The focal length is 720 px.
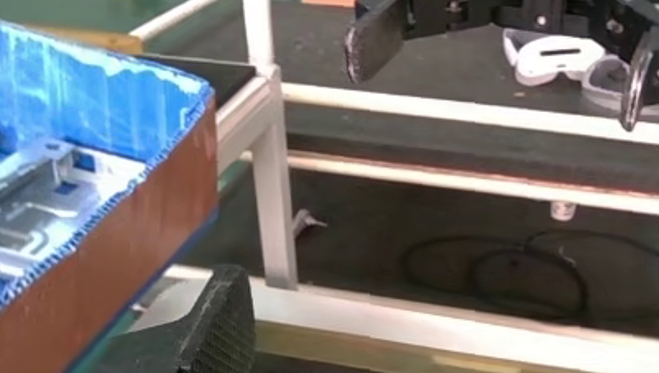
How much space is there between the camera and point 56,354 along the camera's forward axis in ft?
1.07

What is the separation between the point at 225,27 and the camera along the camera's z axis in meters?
1.56

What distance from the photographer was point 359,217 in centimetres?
156.7

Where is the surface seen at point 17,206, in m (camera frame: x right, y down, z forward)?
(-0.182, 0.013, 0.454)

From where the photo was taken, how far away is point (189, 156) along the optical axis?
41.2cm

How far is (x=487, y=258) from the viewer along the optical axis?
1.42 metres

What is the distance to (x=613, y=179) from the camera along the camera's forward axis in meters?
1.02

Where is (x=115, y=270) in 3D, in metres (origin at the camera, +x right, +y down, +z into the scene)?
(-0.101, 0.041, 0.360)

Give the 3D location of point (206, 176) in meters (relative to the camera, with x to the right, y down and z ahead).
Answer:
(-0.071, -0.005, 0.441)

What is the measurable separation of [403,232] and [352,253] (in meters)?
0.13

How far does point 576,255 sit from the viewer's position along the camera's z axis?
1410 millimetres

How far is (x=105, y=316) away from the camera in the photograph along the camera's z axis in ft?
1.18

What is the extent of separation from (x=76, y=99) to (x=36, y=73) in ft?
0.10

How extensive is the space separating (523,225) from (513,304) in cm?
26.4

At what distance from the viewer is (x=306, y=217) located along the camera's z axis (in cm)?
157.5

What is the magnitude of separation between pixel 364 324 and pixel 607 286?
76.5 cm
